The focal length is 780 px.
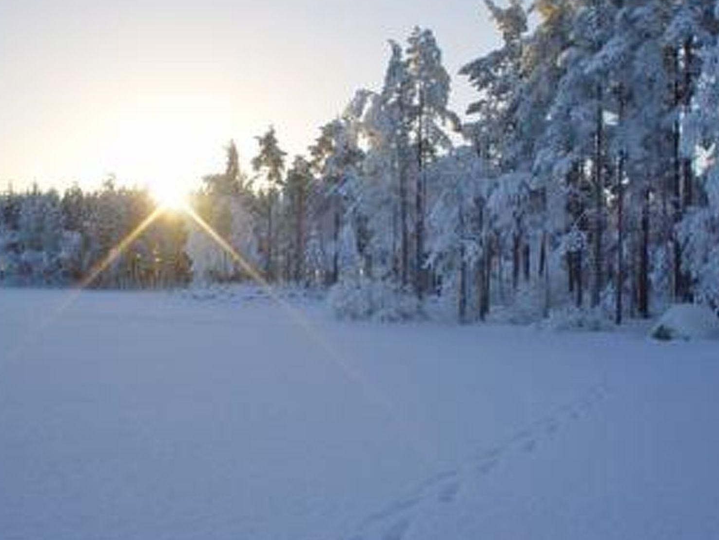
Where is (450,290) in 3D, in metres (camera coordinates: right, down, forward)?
(4.37, 0.97, 37.37)

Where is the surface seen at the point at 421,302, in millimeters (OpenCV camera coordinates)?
(2949, 1544, 36518)

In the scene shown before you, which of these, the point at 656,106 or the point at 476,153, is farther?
the point at 476,153

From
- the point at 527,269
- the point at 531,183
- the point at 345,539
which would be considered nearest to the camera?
the point at 345,539

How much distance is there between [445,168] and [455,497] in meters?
31.6

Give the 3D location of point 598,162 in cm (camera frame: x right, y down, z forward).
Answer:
(920, -411, 3019)

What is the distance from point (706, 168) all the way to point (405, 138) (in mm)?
17297

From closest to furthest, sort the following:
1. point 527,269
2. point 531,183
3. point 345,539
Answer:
point 345,539, point 531,183, point 527,269

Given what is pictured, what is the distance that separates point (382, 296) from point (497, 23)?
14265 mm

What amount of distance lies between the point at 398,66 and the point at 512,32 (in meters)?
5.67

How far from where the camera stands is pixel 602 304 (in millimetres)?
32343

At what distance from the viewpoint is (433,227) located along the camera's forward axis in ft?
120

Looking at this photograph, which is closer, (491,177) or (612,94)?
(612,94)

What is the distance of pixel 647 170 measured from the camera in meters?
29.7

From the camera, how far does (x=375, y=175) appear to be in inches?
1795

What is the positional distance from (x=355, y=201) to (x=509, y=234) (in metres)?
16.3

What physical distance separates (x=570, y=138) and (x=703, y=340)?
11.5 metres

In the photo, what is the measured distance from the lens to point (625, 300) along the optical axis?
4152 centimetres

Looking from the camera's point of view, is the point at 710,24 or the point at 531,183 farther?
the point at 531,183

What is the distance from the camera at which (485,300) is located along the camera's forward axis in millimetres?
35979

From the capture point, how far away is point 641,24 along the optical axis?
1058 inches

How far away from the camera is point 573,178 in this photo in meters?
33.4

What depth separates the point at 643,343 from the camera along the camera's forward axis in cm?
2337
